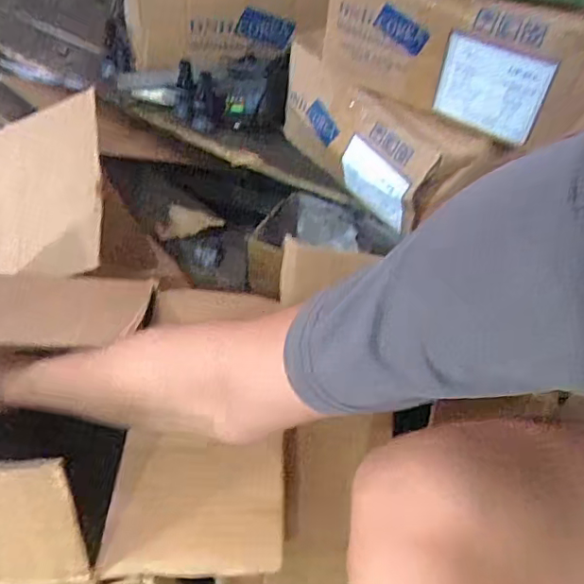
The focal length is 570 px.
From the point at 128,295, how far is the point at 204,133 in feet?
0.947

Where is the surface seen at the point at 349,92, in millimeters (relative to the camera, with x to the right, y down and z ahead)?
(63, -221, 626)

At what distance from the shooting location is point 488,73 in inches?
20.71

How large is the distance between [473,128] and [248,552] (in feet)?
1.468

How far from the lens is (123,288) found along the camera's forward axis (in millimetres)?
599

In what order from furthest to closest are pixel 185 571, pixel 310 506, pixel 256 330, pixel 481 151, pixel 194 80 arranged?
pixel 194 80 → pixel 481 151 → pixel 310 506 → pixel 185 571 → pixel 256 330

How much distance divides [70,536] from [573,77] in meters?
0.556

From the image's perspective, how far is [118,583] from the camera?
1.363ft

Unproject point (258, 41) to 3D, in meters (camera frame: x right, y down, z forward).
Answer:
(-0.048, -0.357, 0.806)

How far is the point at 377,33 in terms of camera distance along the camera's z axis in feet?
1.854

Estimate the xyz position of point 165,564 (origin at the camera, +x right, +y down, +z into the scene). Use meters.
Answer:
(-0.093, 0.202, 0.419)

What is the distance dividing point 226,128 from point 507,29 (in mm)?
390

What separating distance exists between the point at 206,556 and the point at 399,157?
1.378 ft

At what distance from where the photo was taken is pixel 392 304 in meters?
0.290

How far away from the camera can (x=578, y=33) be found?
0.472m

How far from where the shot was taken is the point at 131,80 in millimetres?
774

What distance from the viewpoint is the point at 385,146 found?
24.04 inches

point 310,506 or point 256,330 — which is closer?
point 256,330

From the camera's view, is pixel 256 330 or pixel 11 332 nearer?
pixel 256 330

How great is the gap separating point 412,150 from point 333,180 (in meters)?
0.147

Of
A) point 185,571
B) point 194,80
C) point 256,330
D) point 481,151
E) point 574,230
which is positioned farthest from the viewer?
point 194,80

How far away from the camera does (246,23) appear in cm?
78.2

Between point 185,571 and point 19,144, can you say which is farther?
point 19,144
